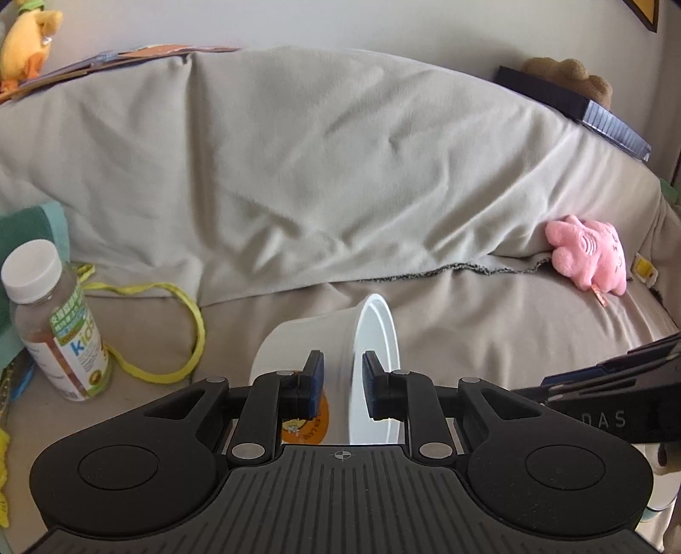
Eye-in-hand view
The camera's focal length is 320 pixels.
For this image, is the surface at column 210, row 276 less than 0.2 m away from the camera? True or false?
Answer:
false
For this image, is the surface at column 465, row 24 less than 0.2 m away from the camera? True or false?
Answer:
false
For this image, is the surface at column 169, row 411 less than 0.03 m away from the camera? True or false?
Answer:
false
